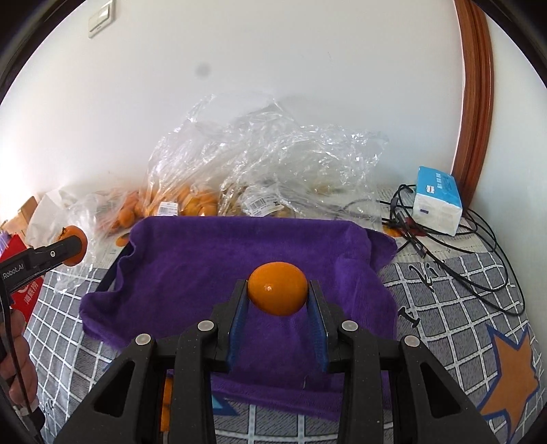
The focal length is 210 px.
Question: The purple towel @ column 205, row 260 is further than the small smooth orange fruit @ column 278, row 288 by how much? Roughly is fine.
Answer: That's about 17 centimetres.

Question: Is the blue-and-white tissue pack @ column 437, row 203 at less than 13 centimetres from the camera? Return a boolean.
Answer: false

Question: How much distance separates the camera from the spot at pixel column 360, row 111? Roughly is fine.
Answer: Around 32 centimetres.

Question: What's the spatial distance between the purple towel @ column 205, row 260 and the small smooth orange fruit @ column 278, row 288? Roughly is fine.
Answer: Around 20 centimetres, point to point.

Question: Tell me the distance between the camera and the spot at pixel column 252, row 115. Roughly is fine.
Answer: Somewhere near 33 centimetres.

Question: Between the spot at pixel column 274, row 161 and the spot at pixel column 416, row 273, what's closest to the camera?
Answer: The spot at pixel column 416, row 273 is closer.

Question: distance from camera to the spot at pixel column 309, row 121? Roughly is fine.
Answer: About 34 centimetres from the camera.

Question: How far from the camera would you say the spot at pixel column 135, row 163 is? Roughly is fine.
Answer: 39 centimetres from the camera.

